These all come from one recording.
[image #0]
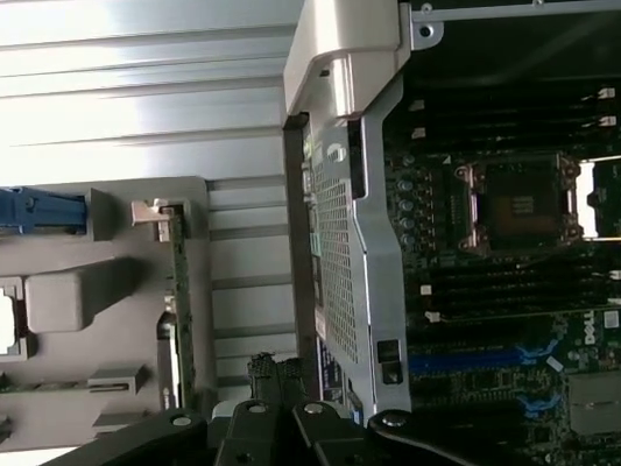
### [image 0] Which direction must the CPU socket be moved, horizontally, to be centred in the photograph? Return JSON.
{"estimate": "left"}

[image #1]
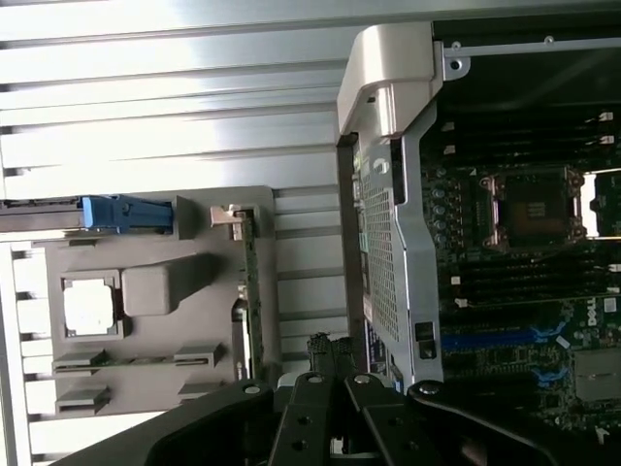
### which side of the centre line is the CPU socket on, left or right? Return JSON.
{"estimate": "right"}

